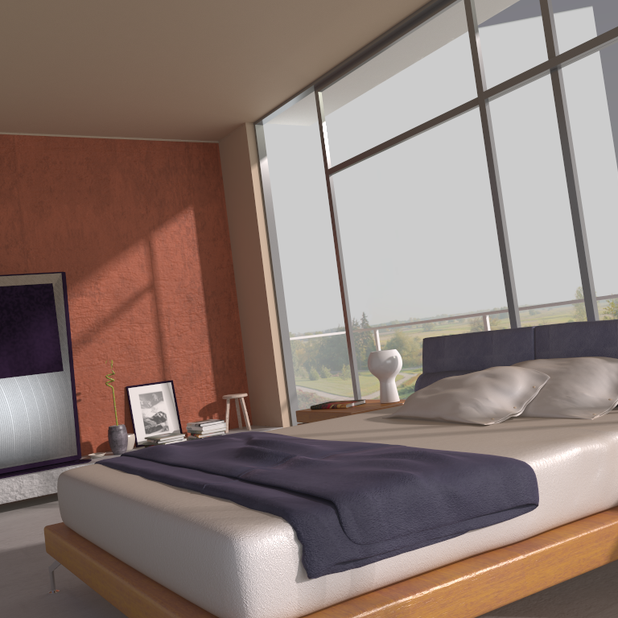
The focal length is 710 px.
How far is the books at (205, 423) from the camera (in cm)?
645.4
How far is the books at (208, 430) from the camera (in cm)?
644.5
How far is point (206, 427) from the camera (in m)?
6.428
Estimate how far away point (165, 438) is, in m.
6.264
